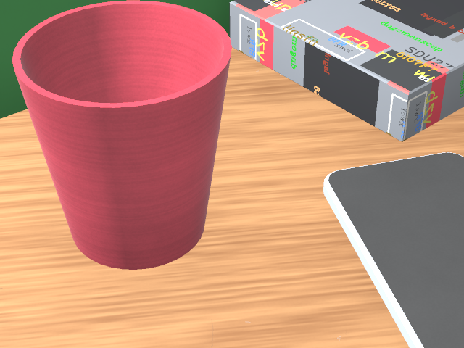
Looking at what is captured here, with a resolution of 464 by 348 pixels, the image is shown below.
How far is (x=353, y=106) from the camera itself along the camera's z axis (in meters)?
0.467

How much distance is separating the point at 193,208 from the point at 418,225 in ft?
0.319

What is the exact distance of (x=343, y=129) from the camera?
1.510 ft

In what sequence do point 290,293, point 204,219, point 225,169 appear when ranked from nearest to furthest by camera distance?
1. point 290,293
2. point 204,219
3. point 225,169

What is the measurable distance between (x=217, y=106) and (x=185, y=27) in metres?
0.048

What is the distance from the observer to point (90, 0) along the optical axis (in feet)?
1.536

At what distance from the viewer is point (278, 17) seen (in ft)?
1.627

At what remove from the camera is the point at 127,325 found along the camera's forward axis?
353mm

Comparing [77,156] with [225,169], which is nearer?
[77,156]

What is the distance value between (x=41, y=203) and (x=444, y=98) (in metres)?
0.205

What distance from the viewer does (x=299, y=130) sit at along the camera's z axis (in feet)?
1.509

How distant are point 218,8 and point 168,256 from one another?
0.642ft

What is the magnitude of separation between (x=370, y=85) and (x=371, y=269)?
0.386 ft

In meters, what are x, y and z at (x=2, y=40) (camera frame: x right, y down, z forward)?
(-0.113, -0.066, 0.449)

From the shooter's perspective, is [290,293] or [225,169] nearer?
[290,293]

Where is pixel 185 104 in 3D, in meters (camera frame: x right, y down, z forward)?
(-0.017, -0.025, 0.325)

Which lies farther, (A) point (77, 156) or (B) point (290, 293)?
(B) point (290, 293)

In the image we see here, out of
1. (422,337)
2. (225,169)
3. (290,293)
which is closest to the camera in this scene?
(422,337)

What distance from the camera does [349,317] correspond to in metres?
0.355

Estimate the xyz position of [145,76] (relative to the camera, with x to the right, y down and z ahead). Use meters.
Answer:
(-0.038, -0.042, 0.395)

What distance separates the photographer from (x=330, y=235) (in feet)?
1.294

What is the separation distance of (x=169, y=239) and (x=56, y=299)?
0.051 meters

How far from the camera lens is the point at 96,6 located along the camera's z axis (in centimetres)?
37.8
